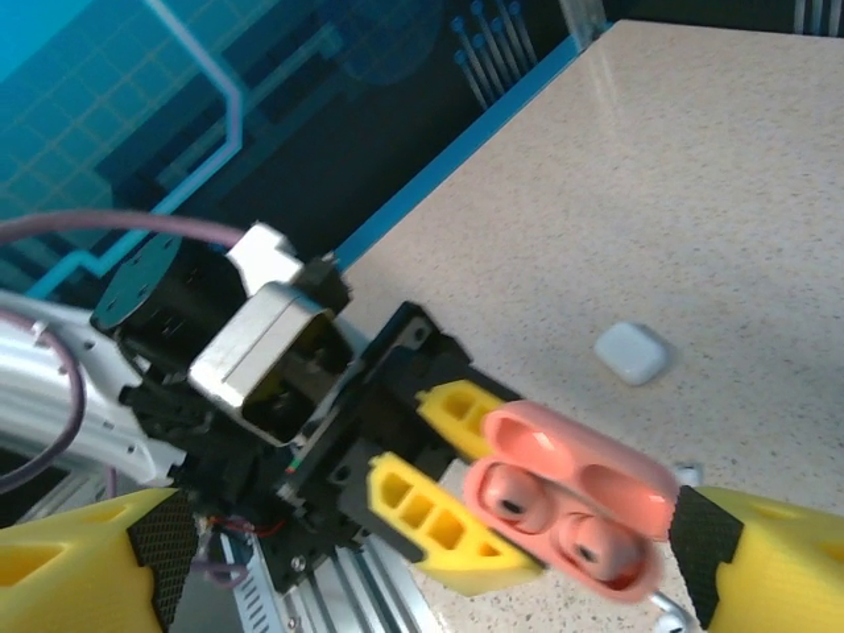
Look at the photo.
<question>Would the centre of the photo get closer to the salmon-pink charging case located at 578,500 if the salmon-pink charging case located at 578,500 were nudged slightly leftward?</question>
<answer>yes</answer>
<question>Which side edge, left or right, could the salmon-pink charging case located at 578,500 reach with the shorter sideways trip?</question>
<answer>right</answer>
